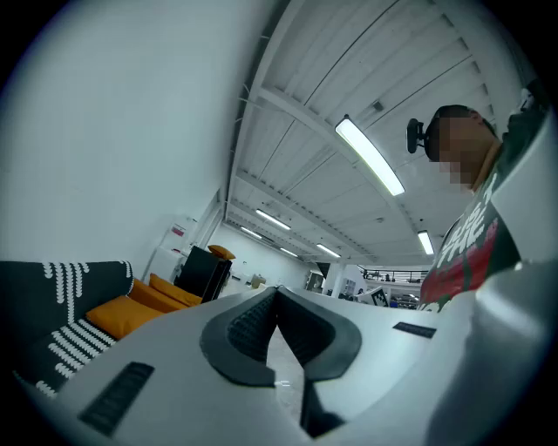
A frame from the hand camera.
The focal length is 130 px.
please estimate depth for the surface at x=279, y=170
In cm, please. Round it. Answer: 235 cm
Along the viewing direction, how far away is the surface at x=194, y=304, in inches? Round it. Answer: 35 in
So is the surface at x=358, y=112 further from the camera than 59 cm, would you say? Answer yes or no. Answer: yes
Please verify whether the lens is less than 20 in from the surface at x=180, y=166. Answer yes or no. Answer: no
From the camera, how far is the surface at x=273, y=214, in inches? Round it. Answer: 157 in
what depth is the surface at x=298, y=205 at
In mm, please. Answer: 3137 mm
